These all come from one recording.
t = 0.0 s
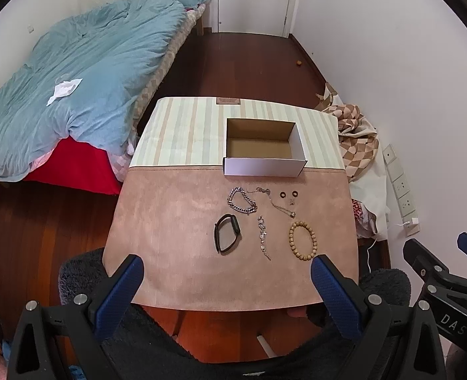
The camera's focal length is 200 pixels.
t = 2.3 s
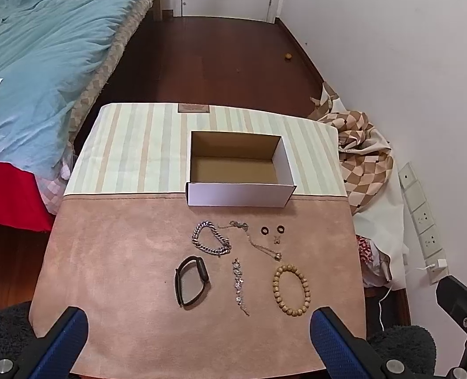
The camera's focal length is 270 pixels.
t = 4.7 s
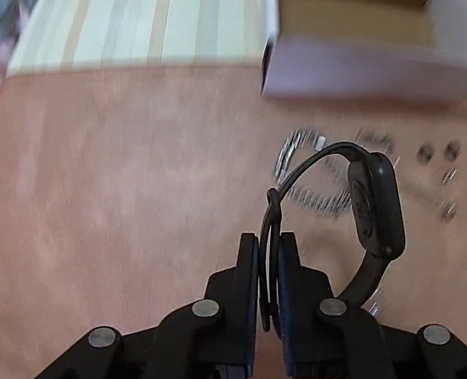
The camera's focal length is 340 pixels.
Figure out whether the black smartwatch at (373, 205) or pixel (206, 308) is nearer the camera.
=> Pixel (206, 308)
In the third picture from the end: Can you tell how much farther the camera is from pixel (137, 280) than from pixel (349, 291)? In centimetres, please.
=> Approximately 2.3 cm
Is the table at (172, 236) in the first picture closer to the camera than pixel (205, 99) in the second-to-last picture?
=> Yes
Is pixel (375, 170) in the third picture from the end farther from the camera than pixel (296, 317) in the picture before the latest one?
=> Yes
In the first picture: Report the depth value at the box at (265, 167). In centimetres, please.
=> Approximately 44.0 cm
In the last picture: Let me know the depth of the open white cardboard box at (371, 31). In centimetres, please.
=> Approximately 27.7 cm
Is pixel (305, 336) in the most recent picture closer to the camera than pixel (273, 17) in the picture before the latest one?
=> Yes
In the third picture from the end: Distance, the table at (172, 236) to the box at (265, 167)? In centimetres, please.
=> Approximately 24.7 cm
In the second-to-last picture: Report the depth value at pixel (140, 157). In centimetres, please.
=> Approximately 52.3 cm
